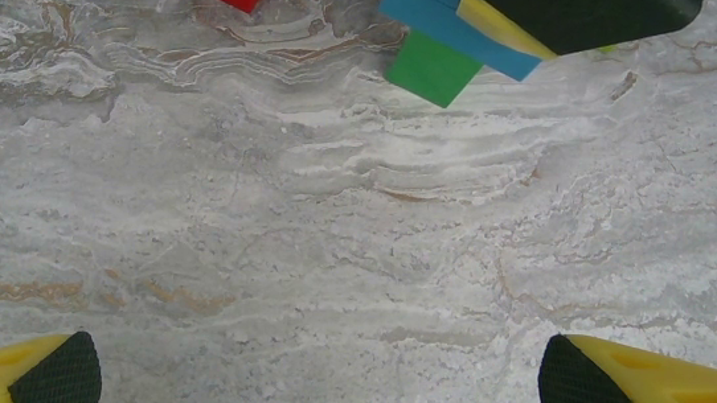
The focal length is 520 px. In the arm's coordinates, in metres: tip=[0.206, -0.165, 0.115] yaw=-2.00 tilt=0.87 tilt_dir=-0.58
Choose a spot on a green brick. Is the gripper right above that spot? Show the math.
Green brick: at (429, 69)
Where the gripper would land: (269, 378)
Error right in the image ≈ 0.061 m
Error up in the image ≈ 0.121 m
Image right, in the arm's axes = (cos(yaw), sin(yaw)) = (cos(-2.00), sin(-2.00)) = (-0.416, -0.909)
Image up, in the arm's axes = (-sin(yaw), cos(yaw)) = (0.909, -0.416)
Move = error right × image right + error up × image up = 0.061 × (-0.416, -0.909) + 0.121 × (0.909, -0.416) = (0.085, -0.106) m
Goal = tip + move = (0.206, -0.165) + (0.085, -0.106) = (0.291, -0.271) m
Length of the move = √(0.085² + (-0.106)²) = 0.136 m
Lined up (within 0.02 m)? 0.136 ≥ 0.02, so no
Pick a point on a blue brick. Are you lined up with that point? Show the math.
Blue brick: at (426, 15)
Where the gripper would land: (269, 378)
Error right in the image ≈ 0.047 m
Error up in the image ≈ 0.121 m
Image right, in the arm's axes = (cos(yaw), sin(yaw)) = (cos(-2.00), sin(-2.00)) = (-0.416, -0.909)
Image up, in the arm's axes = (-sin(yaw), cos(yaw)) = (0.909, -0.416)
Move = error right × image right + error up × image up = 0.047 × (-0.416, -0.909) + 0.121 × (0.909, -0.416) = (0.090, -0.093) m
Goal = tip + move = (0.206, -0.165) + (0.090, -0.093) = (0.296, -0.258) m
Length of the move = √(0.090² + (-0.093)²) = 0.129 m
Lined up (within 0.02 m)? 0.129 ≥ 0.02, so no
